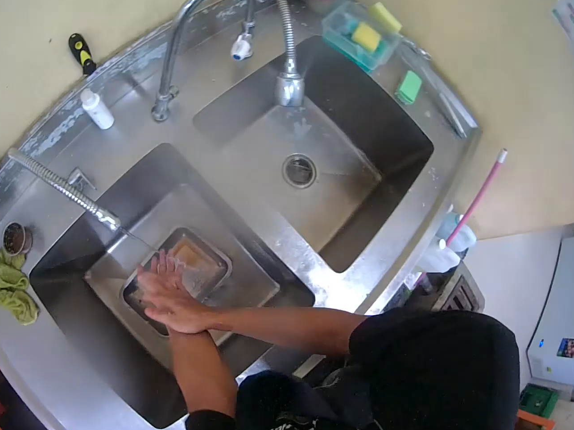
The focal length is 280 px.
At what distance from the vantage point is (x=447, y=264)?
970mm

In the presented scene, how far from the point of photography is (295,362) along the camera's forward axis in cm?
48.8

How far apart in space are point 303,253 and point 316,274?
0.051m

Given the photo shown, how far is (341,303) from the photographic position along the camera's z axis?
1.755ft

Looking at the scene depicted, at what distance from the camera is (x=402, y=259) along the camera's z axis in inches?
22.44

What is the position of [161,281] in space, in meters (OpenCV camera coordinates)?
(-0.242, 0.134, 0.490)

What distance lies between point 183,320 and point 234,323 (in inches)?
3.36

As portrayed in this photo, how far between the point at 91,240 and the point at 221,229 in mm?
390

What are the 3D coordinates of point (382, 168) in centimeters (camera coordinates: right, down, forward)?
(31.4, -14.5, 84.6)

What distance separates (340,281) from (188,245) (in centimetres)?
46.2

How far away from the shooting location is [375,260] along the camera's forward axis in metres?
0.559

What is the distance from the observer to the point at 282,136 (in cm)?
88.5

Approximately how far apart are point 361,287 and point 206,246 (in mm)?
456

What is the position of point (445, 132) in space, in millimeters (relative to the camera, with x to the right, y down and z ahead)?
(470, -228, 678)

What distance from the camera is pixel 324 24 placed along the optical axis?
0.594m

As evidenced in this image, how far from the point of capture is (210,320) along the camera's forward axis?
420 millimetres

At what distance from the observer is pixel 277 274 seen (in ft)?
2.574
